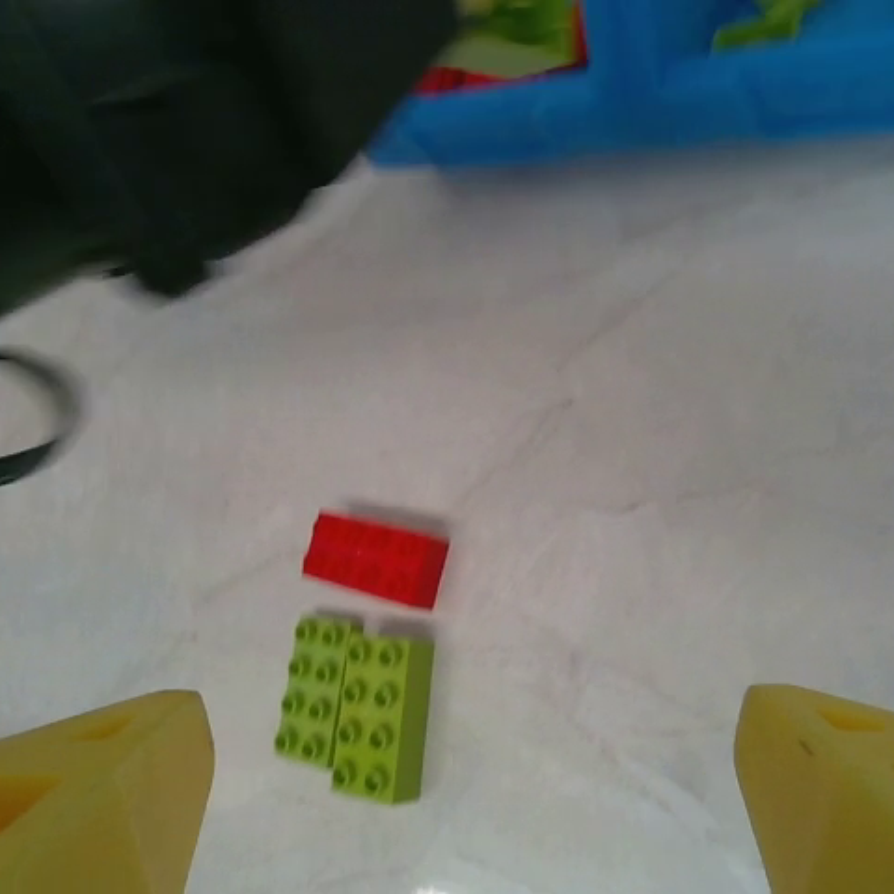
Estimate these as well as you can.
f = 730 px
the blue tray at (870, 64) L/R: right
side shift to align with the red lego at (390, 563) (centimetres): 3 left
camera depth of the red lego at (390, 563) (centimetres): 31
